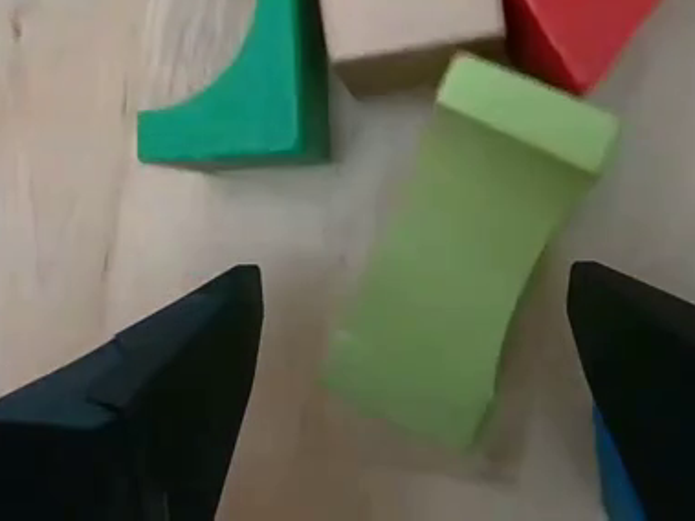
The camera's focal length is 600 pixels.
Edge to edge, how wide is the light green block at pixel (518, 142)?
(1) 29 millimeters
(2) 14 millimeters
(1)
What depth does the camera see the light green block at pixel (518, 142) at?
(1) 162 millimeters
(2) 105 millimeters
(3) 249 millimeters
(2)
